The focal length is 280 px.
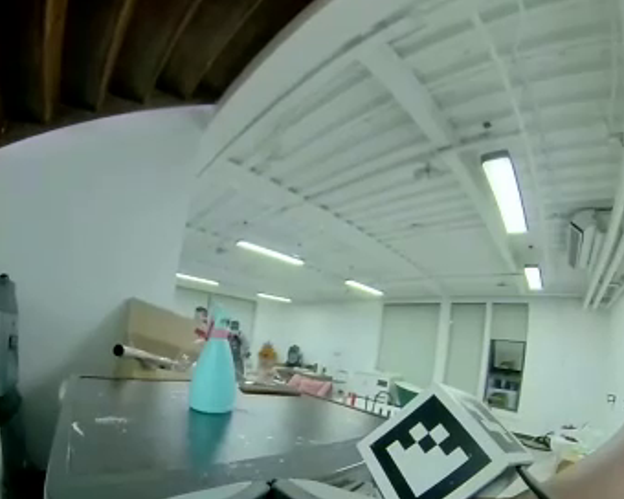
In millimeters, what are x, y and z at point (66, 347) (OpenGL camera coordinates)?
(-1269, -429, -1034)

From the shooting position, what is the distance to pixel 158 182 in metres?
1.634

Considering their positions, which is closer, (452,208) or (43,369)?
(43,369)

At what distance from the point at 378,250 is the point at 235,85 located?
3.179 meters

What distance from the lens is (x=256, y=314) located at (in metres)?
5.183

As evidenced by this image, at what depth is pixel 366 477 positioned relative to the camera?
268mm

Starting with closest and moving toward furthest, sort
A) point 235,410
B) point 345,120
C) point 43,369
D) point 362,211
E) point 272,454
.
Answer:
point 272,454
point 235,410
point 43,369
point 345,120
point 362,211

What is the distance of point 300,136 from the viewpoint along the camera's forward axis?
2.419 m

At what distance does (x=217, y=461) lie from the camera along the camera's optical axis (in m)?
0.219

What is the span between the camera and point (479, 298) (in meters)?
5.125

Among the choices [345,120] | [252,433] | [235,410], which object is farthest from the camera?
[345,120]

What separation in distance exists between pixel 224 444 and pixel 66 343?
1.410 m

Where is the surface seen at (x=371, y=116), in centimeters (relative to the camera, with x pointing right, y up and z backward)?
(45.6, 101.7, -213.5)

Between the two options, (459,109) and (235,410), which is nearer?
(235,410)

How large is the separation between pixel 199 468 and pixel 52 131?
6.051ft

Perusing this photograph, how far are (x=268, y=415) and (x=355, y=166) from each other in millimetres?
2573

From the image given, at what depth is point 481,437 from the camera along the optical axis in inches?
4.30

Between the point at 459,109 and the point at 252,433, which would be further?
the point at 459,109

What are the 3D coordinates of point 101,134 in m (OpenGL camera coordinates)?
(-1.163, 0.749, -1.366)

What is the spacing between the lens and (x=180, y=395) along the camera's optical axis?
467mm

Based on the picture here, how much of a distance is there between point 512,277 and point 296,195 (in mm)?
3648

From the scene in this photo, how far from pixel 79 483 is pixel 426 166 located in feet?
7.604

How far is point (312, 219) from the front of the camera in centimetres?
369.9
